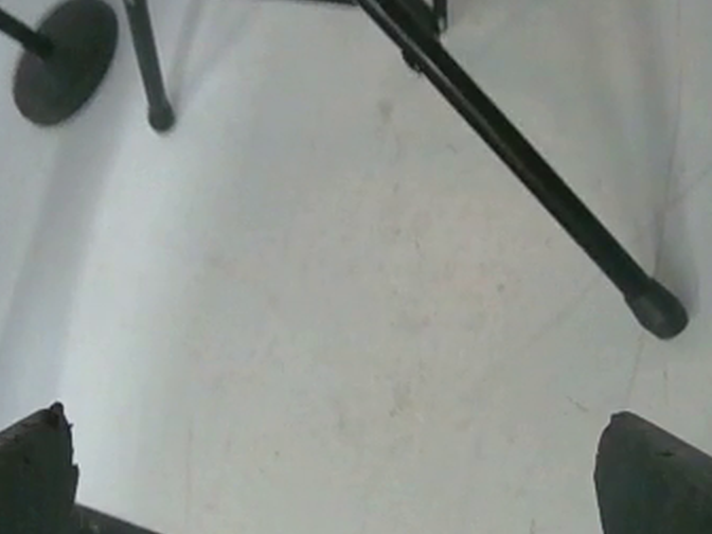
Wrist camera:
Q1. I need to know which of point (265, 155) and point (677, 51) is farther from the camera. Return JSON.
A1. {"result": "point (265, 155)"}

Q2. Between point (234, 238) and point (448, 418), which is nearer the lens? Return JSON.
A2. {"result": "point (448, 418)"}

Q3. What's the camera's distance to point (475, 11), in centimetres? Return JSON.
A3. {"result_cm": 52.4}

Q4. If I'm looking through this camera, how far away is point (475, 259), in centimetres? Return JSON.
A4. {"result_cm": 46.7}

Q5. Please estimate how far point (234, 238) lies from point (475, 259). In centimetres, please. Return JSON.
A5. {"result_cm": 17.5}

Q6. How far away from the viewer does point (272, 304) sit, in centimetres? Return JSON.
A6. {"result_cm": 53.7}

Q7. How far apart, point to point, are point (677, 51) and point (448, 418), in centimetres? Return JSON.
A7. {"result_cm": 20.6}

